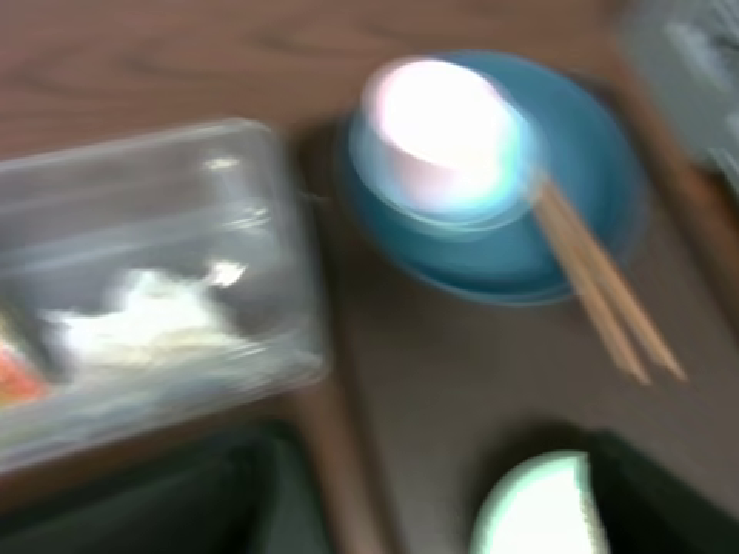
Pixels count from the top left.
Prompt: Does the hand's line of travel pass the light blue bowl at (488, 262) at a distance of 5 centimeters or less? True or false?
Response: false

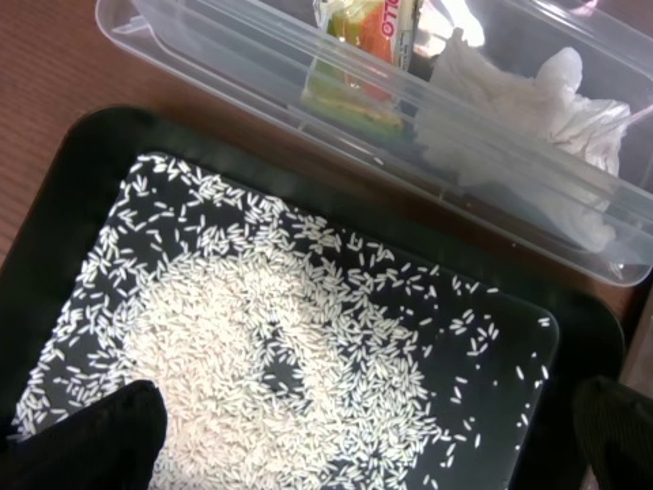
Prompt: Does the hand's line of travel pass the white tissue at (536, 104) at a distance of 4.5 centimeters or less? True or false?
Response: false

